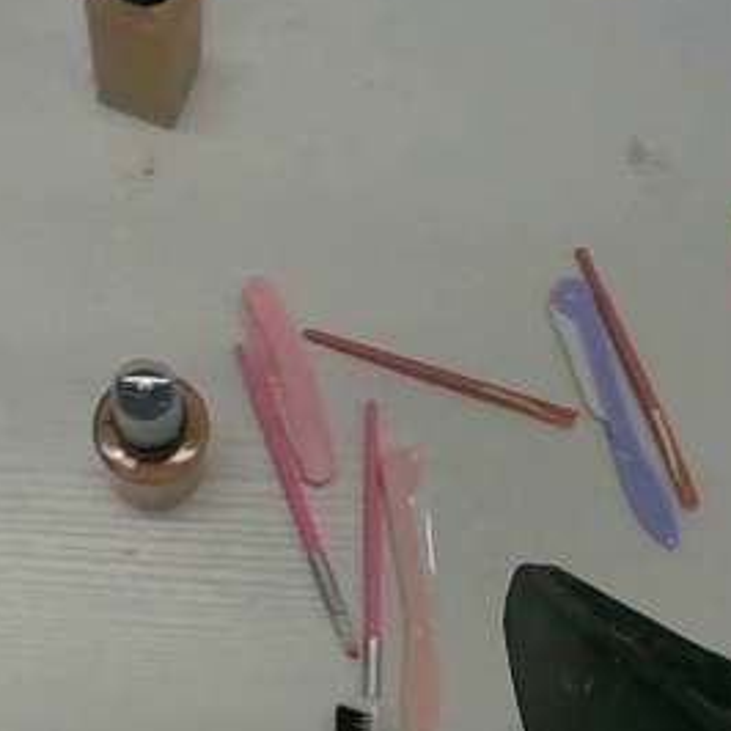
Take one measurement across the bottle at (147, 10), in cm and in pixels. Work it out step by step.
True span: about 3.9 cm
Edges: (86, 7), (201, 13)
Apparent span = sqrt((201 - 86)^2 + (13 - 7)^2) = 115 px
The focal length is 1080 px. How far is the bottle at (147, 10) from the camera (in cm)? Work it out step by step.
Distance = focal length * true span / apparent span = 1080 * 3.9 / 115 = 36.6 cm
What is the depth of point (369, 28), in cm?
42.1
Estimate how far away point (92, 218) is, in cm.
39.9
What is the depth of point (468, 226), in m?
0.41
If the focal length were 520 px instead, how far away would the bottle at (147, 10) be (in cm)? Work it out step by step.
Distance = focal length * true span / apparent span = 520 * 3.9 / 115 = 17.6 cm
